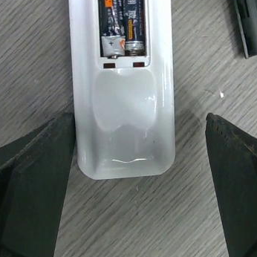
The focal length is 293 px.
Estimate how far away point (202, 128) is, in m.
0.163
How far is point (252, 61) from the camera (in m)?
0.164
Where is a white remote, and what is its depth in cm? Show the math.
Position in the image: (125, 107)
Endpoints: (70, 43), (171, 39)
Size in the image = sqrt((171 - 70)**2 + (43 - 39)**2) = 101 px
True size ~ 4.7 cm
Distance from the camera = focal length * true size / size in the image = 293 * 4.7 / 101 = 13.6 cm
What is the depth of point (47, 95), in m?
0.151
